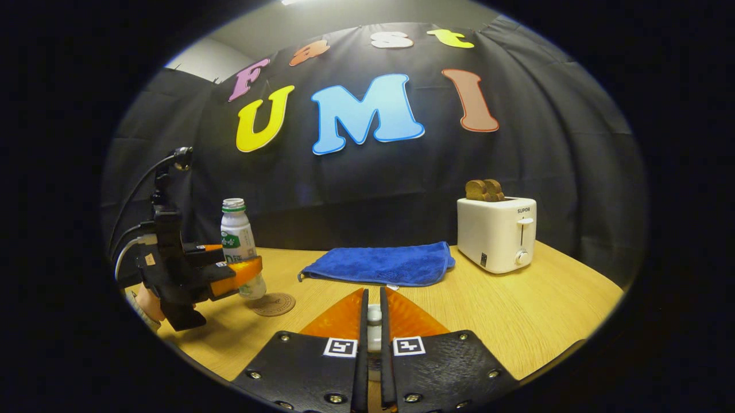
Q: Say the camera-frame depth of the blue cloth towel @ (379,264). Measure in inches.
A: Estimated at 16.7 inches.
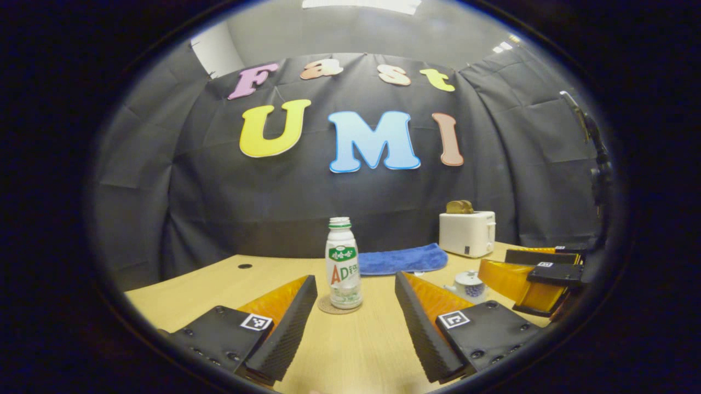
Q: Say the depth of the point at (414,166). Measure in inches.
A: Estimated at 26.0 inches.
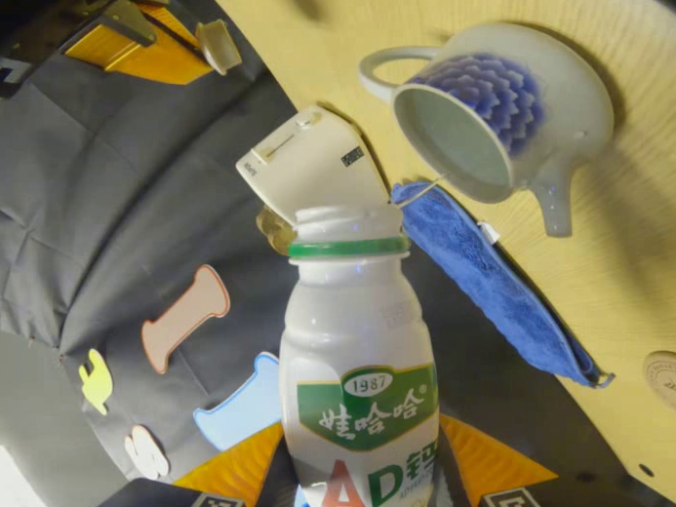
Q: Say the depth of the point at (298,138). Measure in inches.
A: Estimated at 14.9 inches.
